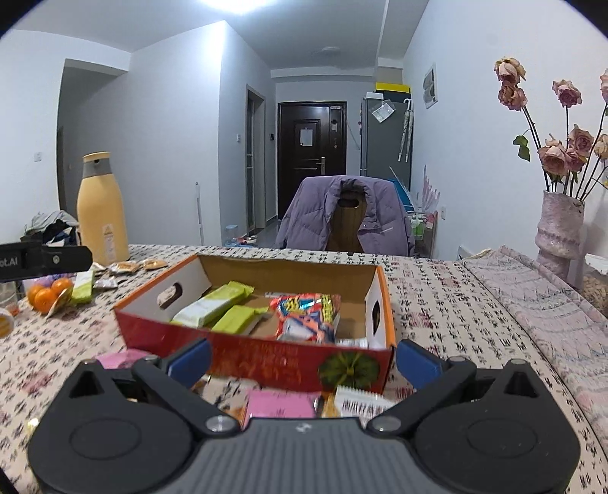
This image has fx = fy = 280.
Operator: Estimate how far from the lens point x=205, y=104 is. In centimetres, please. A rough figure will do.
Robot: About 238 cm.
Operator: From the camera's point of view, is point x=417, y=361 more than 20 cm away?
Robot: Nope.
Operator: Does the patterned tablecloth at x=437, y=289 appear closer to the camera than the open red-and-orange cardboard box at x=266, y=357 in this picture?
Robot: Nope.
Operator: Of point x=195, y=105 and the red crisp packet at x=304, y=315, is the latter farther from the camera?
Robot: Nope.
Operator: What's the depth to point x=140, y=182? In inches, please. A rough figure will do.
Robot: About 108 in.
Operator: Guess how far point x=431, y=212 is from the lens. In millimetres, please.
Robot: About 2036 mm.
